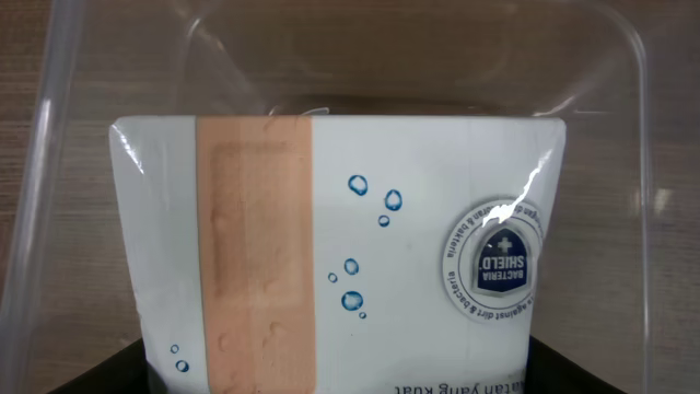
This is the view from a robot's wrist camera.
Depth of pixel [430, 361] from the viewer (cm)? 6.8
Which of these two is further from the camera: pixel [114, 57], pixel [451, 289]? pixel [114, 57]
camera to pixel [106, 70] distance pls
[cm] 17.6
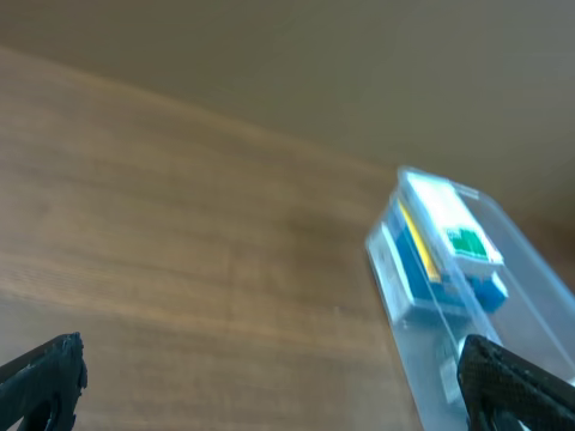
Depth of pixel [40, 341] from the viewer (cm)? 23.7
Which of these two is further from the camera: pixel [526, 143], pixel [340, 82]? pixel [526, 143]
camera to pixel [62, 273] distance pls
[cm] 28.0
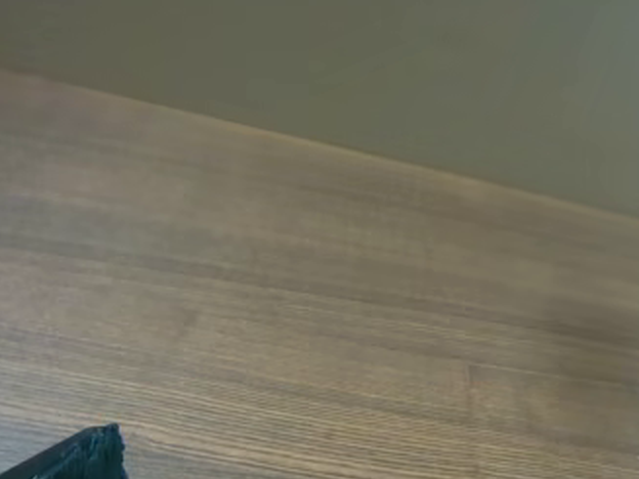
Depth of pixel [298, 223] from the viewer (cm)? 49.2
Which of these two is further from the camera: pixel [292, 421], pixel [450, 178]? pixel [450, 178]
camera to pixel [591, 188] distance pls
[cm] 60.6
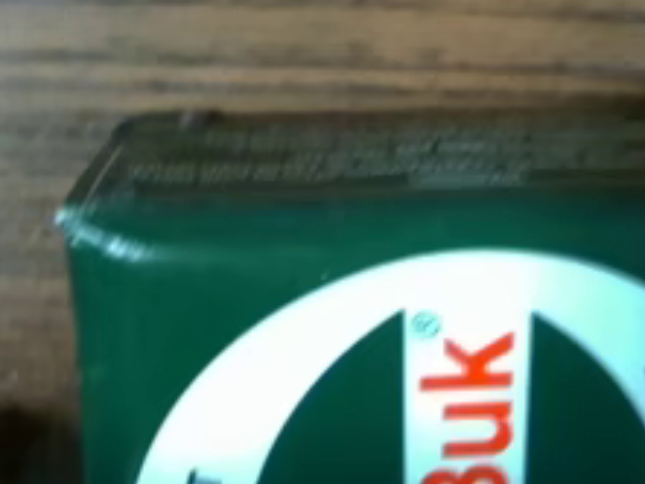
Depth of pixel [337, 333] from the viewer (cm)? 7.8
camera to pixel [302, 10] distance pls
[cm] 9.7
